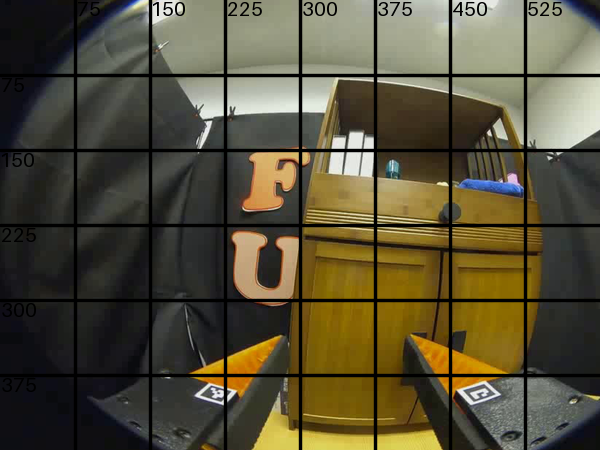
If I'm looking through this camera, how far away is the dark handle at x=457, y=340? 0.314 m from the camera.
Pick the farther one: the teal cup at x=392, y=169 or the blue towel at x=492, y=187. The teal cup, I'd say.
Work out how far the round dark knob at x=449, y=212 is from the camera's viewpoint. That's 0.355 m.
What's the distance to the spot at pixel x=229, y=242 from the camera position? It's roughly 0.932 m from the lens.
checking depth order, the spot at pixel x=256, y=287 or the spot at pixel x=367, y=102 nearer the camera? That's the spot at pixel x=367, y=102.
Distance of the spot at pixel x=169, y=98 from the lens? Somewhere near 0.782 m.
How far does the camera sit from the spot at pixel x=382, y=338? About 0.371 m from the camera.
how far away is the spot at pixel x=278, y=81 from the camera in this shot Estimated at 1.861 m.
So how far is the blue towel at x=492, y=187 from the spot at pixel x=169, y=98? It comes to 1.239 m.
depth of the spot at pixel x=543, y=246 Approximately 0.307 m.
